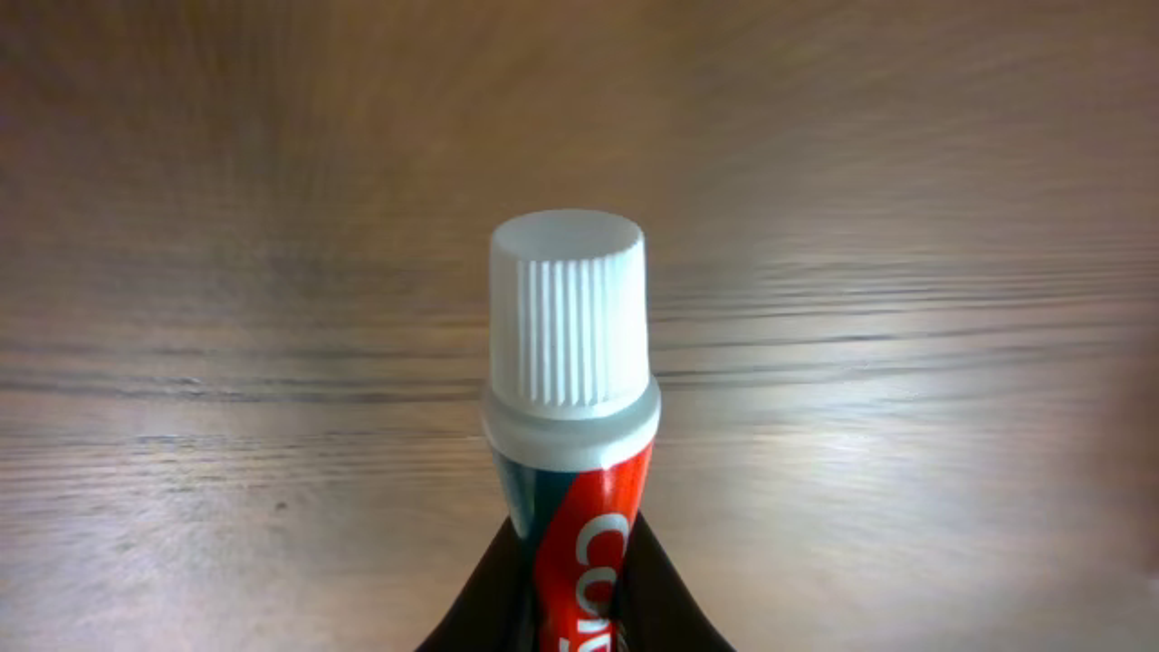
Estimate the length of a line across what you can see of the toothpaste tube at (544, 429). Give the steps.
Physical size ≈ 1.8 cm
Edge pixels: (483, 426), (652, 435)
Size in pixels = sqrt((652 - 483)^2 + (435 - 426)^2) = 169 px
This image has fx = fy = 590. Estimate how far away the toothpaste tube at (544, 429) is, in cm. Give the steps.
Depth = focal length * physical size / size in pixels = 590 * 1.8 / 169 = 6.3 cm
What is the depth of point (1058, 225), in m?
0.164
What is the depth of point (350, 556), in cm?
16.4
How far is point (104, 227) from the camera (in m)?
0.120
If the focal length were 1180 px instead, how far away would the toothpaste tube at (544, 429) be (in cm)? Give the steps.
Depth = focal length * physical size / size in pixels = 1180 * 1.8 / 169 = 12.6 cm
